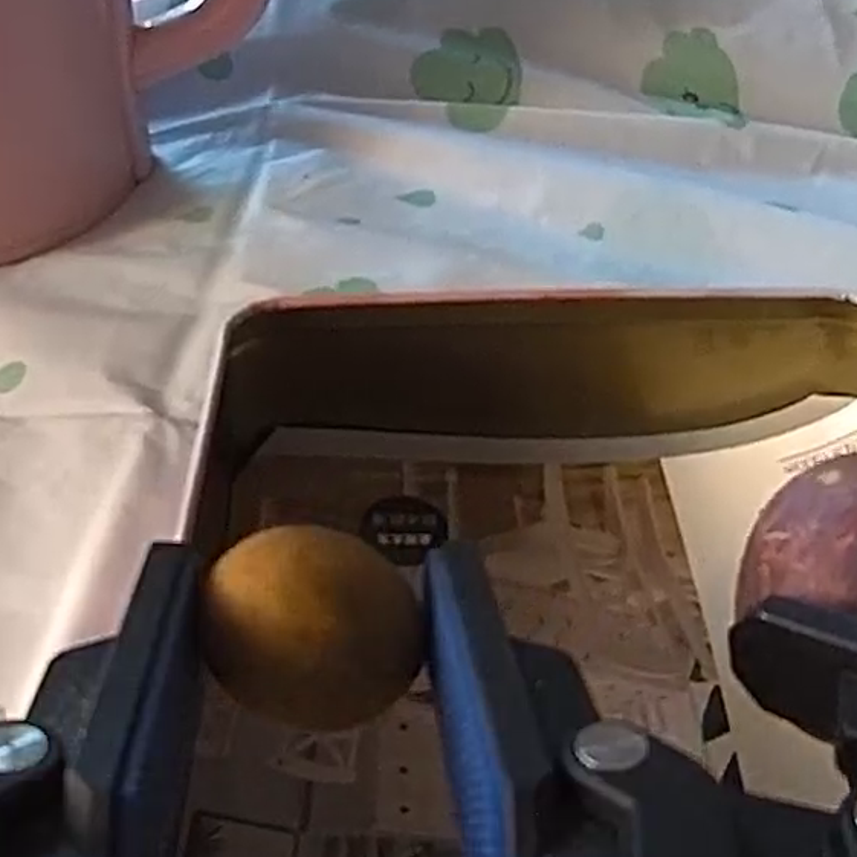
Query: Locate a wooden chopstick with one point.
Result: I can't tell, because I don't see any wooden chopstick.
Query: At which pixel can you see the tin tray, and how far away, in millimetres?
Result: (550, 346), 200 mm
